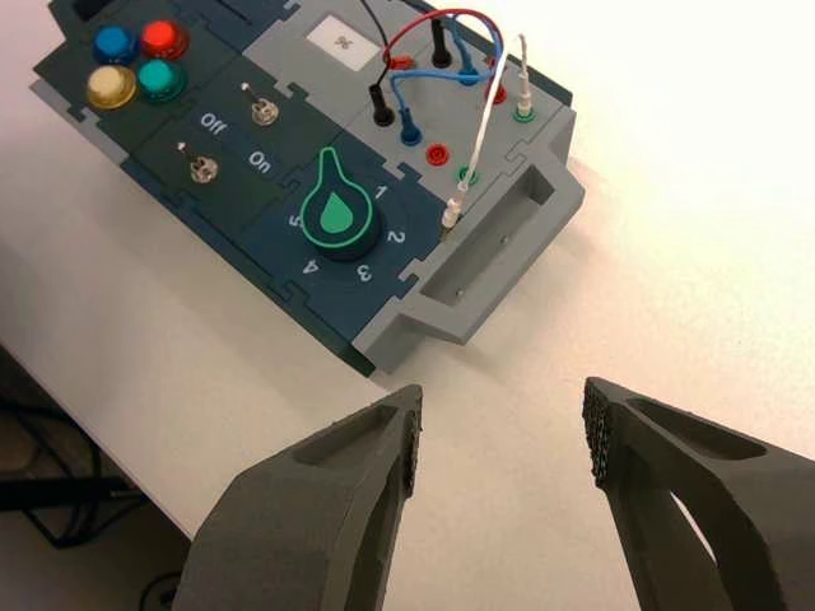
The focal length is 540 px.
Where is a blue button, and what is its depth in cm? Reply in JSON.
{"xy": [113, 41], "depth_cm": 36.7}
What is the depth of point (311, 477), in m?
0.083
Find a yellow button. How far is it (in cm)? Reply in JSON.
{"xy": [110, 85], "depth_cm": 35.7}
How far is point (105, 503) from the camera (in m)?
0.610
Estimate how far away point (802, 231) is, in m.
0.401
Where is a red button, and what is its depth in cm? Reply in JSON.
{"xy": [163, 35], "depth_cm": 36.6}
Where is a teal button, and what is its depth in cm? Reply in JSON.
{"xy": [163, 79], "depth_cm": 35.7}
